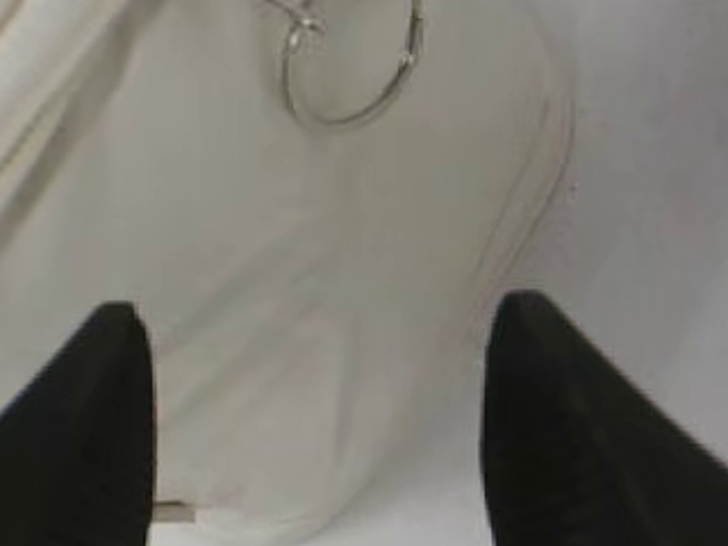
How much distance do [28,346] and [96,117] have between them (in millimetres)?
37

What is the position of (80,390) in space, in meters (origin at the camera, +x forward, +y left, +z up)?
(0.098, 0.025, -0.010)

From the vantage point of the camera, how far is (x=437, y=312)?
231 millimetres

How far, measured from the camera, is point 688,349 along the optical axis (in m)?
0.210

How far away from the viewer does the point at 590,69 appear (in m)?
0.231

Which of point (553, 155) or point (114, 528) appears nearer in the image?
point (114, 528)

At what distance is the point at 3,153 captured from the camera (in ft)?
0.488

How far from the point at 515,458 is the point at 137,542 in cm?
3.8

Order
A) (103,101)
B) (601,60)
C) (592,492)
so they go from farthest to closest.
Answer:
(601,60), (103,101), (592,492)

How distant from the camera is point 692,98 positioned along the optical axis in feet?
0.717

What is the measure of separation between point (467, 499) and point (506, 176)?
0.065 metres

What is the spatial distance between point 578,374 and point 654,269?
121 mm

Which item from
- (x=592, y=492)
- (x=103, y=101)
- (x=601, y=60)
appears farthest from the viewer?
(x=601, y=60)

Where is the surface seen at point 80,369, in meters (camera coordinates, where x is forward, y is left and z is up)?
(0.101, 0.025, -0.009)

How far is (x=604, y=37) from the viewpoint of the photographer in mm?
231

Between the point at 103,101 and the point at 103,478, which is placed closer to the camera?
the point at 103,478

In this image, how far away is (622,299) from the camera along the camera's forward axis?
218 millimetres

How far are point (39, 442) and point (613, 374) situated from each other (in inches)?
1.94

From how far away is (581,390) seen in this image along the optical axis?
9.8cm

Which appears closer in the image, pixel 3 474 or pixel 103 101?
pixel 3 474

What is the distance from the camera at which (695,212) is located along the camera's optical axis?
21.3 cm

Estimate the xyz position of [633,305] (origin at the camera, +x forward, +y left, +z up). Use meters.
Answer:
(0.217, -0.051, -0.006)

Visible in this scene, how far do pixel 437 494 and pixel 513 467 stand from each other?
0.125 metres
